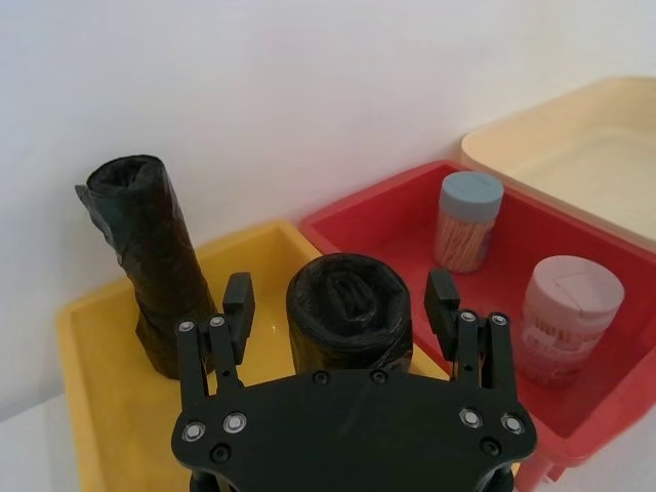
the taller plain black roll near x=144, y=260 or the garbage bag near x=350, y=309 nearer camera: garbage bag
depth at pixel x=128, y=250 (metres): 0.236
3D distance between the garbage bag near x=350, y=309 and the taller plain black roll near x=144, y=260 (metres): 0.160
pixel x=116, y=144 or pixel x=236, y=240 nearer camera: pixel x=116, y=144
